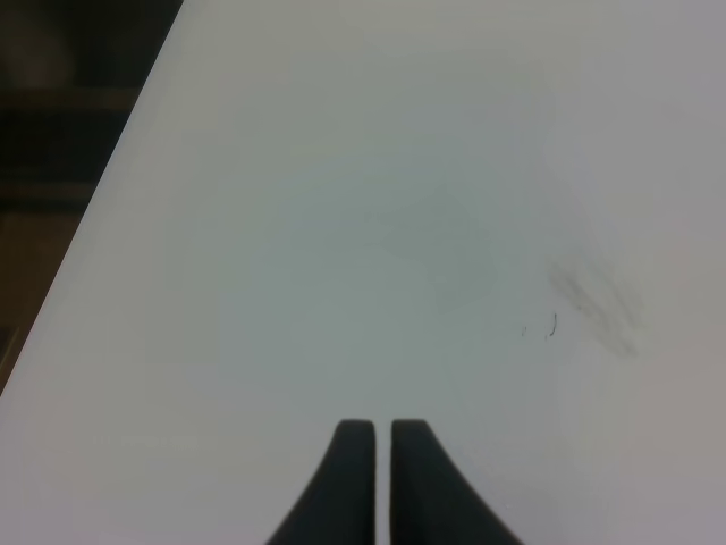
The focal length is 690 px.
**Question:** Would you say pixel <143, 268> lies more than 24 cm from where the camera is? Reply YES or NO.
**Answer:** YES

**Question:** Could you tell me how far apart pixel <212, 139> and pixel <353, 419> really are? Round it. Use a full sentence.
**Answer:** The straight-line distance between pixel <212, 139> and pixel <353, 419> is 38 cm.

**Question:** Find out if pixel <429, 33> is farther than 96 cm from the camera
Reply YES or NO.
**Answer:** NO

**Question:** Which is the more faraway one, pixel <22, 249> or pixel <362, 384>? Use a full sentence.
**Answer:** Of pixel <22, 249> and pixel <362, 384>, the one farther from the camera is pixel <22, 249>.

